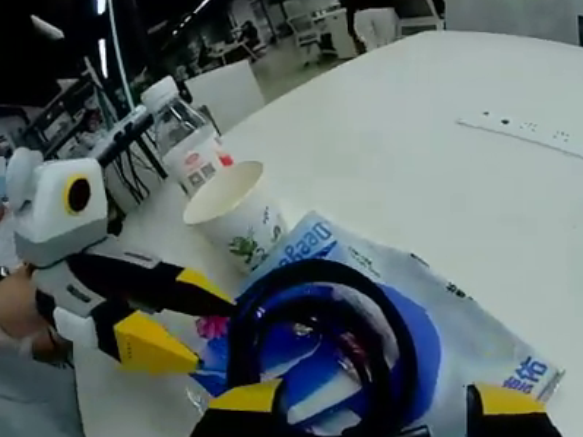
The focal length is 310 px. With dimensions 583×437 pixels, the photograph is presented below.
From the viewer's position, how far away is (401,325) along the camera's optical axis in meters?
0.142

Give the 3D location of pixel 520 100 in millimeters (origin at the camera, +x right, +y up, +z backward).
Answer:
(298, 177, -315)

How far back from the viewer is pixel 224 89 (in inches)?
73.44

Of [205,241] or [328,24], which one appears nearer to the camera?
[205,241]

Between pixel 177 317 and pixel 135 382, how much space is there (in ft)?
0.265

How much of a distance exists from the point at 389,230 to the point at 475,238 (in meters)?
0.070

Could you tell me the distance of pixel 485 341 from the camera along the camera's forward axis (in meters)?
0.132

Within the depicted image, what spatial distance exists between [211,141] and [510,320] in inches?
10.40

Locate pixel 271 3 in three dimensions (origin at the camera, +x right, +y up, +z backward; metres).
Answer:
(-0.599, 3.551, -4.248)

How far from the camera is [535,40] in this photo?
521mm

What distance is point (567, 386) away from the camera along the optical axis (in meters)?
0.095

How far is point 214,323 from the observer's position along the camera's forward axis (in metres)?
0.221

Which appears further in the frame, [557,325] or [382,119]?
[382,119]

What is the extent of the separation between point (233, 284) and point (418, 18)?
2788 mm

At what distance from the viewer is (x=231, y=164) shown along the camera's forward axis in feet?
0.912

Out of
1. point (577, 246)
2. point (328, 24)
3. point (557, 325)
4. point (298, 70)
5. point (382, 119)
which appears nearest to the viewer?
point (557, 325)

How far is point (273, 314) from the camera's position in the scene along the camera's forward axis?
0.565ft

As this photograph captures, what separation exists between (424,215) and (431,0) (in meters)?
2.663

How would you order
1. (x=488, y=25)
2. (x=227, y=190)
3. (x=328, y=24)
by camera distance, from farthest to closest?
1. (x=328, y=24)
2. (x=488, y=25)
3. (x=227, y=190)

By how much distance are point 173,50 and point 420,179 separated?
541.2 centimetres

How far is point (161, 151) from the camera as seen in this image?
251mm

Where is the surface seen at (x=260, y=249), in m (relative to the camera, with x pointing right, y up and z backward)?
(-0.024, -0.023, -0.235)

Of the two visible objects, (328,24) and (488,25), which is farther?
(328,24)
